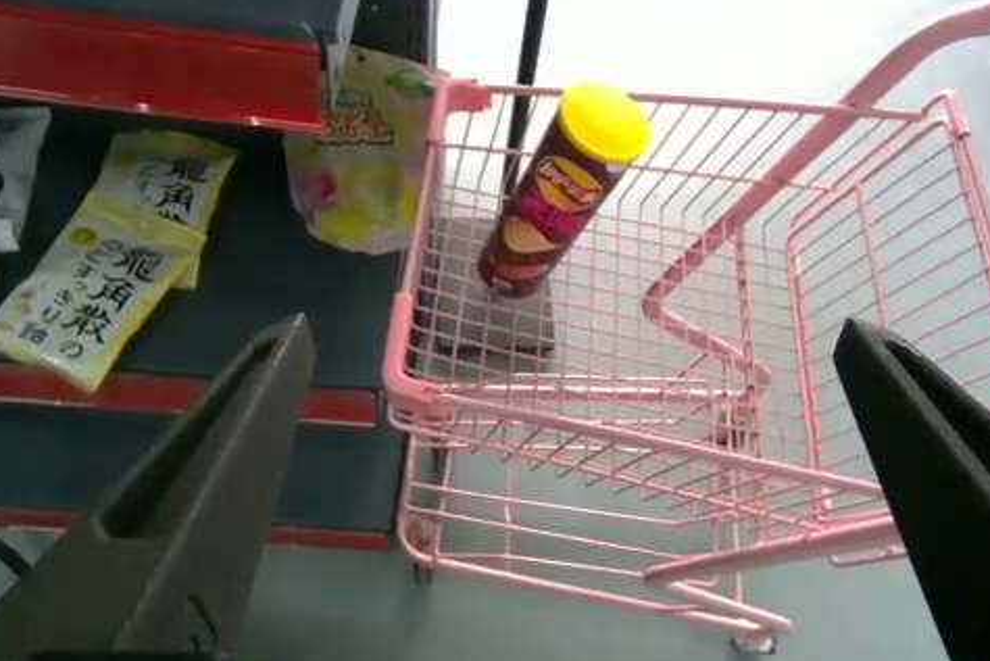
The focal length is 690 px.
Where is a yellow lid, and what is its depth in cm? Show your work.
Position in the image: (601, 115)
Opposite edges: (562, 102), (646, 144)
Apparent span = sqrt((646 - 562)^2 + (144 - 102)^2) = 94 px
Physical span: about 6.5 cm
Depth = focal length * physical span / apparent span = 690 * 6.5 / 94 = 47.7 cm
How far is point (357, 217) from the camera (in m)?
0.706
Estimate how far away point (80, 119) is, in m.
0.755
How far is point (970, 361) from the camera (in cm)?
143.5
